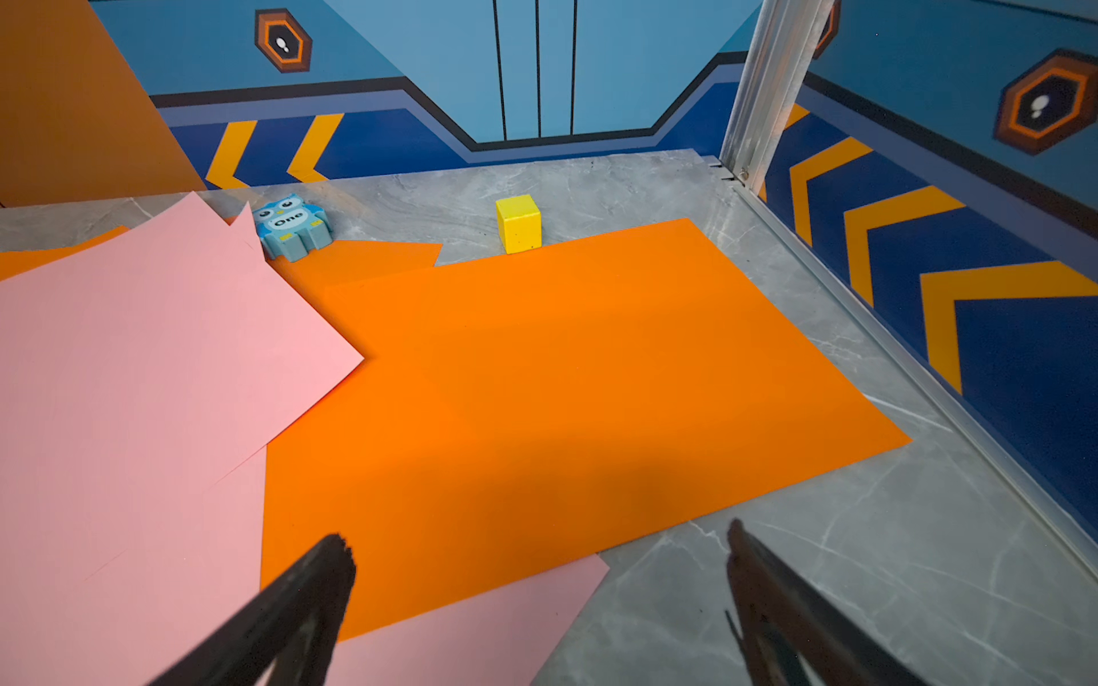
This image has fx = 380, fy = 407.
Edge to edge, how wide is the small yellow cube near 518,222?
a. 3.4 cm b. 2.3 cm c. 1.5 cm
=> a. 3.4 cm
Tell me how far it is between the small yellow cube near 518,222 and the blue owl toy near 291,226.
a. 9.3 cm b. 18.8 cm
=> b. 18.8 cm
